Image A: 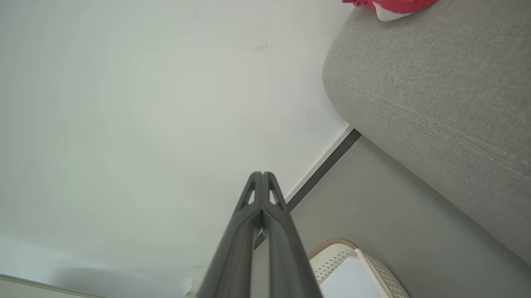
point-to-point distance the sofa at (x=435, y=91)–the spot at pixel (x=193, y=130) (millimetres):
552
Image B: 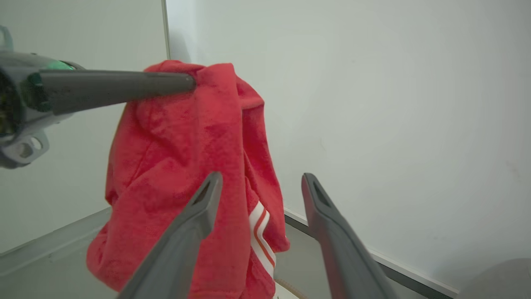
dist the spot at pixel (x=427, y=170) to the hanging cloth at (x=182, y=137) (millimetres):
574
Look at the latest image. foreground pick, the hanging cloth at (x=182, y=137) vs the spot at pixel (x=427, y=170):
hanging cloth at (x=182, y=137)
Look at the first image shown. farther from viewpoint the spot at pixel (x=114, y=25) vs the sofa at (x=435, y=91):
spot at pixel (x=114, y=25)
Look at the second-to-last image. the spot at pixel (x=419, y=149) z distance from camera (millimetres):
218
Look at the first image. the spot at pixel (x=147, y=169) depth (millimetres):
636
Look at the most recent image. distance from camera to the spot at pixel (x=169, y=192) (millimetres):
124
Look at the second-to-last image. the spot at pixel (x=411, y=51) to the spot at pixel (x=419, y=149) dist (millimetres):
107
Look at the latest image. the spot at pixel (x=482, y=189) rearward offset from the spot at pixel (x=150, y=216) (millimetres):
299
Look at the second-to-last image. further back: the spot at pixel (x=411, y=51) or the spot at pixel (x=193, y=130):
spot at pixel (x=193, y=130)
